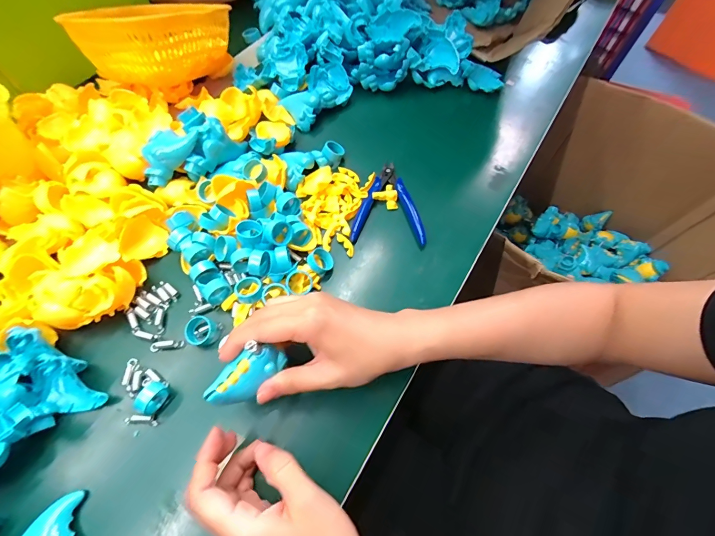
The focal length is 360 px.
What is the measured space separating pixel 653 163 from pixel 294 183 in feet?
3.002

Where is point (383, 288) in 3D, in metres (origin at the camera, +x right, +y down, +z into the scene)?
(0.026, 0.021, 0.366)

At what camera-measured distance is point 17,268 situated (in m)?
0.315

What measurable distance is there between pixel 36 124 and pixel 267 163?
26.1cm

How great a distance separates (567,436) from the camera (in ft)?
1.126

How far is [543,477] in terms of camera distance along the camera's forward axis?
0.332 metres

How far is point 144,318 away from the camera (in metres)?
0.334

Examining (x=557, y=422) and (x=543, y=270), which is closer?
(x=557, y=422)

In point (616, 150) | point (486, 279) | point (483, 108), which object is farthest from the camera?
point (616, 150)

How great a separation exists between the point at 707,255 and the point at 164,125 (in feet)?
3.626

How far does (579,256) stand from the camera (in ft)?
2.579

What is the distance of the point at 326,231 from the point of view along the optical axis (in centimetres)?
39.0

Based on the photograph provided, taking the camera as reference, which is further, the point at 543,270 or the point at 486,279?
the point at 486,279

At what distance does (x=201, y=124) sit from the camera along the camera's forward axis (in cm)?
39.8

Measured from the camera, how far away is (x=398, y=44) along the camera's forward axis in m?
0.453

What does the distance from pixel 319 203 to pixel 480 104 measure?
0.992 ft

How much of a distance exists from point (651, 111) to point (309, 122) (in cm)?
72.6

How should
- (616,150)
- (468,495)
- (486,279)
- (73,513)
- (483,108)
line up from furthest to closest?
(616,150) → (486,279) → (483,108) → (468,495) → (73,513)

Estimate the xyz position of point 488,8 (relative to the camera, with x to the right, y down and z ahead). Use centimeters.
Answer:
(20.5, -40.6, 55.6)

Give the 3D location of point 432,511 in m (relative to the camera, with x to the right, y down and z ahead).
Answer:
(0.071, 0.231, 0.337)

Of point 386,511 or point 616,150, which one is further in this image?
point 616,150

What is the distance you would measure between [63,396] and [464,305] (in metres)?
0.349

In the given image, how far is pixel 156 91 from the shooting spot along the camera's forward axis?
1.473 ft
